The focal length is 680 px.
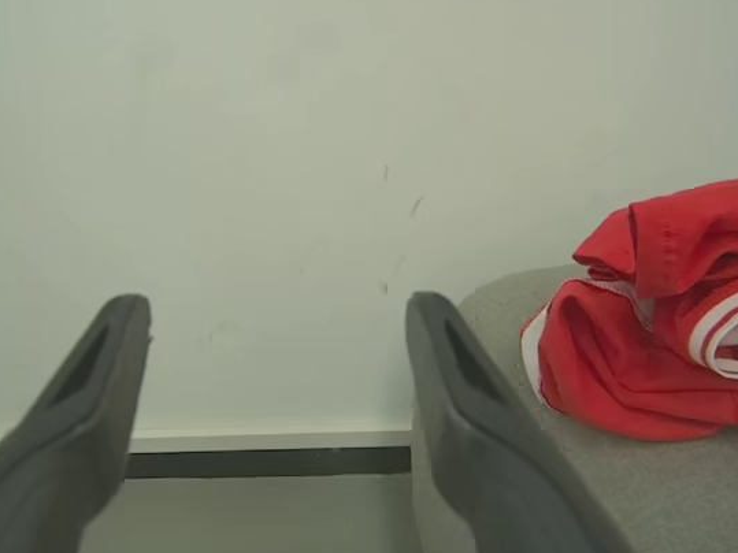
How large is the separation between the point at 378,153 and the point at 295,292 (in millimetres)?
169

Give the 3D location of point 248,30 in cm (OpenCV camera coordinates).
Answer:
(-11.0, -22.3, 59.9)

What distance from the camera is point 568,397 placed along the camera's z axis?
36.7 cm

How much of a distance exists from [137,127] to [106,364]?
586 millimetres

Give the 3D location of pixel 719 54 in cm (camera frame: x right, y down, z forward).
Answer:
(31.9, -20.4, 64.2)

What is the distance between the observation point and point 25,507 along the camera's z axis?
68mm

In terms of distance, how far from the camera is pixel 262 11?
59.4 centimetres

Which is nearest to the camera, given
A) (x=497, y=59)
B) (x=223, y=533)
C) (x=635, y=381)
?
(x=635, y=381)

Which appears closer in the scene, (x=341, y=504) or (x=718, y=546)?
(x=718, y=546)

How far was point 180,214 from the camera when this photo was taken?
0.66 metres

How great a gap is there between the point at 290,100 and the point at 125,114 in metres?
0.16

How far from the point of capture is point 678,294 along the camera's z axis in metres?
0.33

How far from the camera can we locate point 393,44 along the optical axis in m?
0.62

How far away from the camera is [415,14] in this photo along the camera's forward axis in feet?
1.99

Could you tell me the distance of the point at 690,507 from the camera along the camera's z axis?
32.1cm

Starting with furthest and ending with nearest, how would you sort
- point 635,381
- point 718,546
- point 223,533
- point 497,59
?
point 223,533, point 497,59, point 635,381, point 718,546

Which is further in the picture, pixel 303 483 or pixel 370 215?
pixel 303 483

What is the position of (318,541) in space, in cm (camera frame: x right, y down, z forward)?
(-5.5, 28.9, 71.3)

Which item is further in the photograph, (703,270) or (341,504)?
(341,504)

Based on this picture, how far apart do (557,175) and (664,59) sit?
0.14 metres

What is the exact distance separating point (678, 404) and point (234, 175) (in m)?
0.45

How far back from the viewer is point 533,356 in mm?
419

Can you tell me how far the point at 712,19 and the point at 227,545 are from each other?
70.2cm
